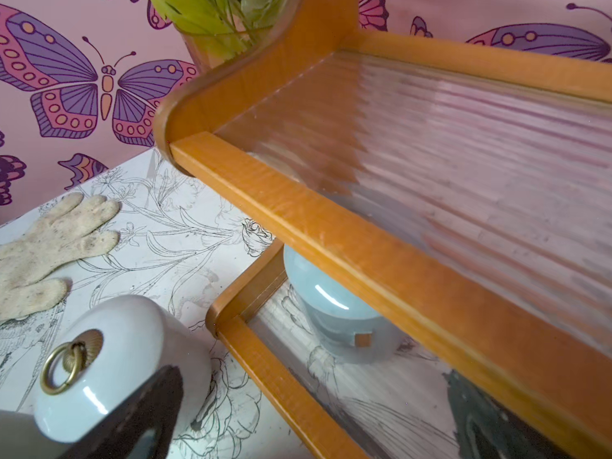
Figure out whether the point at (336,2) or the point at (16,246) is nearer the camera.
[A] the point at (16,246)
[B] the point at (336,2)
[B]
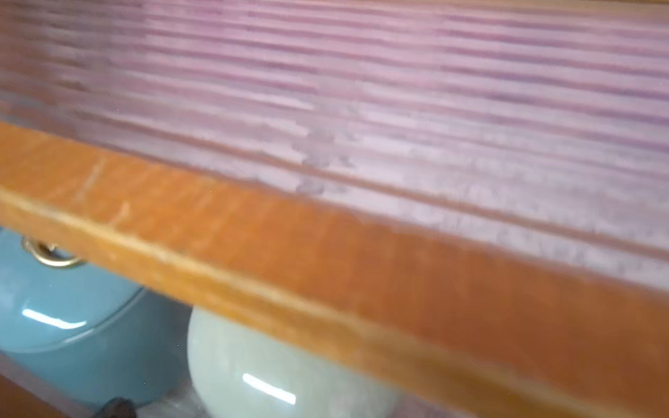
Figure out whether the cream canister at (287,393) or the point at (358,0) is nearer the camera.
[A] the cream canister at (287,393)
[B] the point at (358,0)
[A]
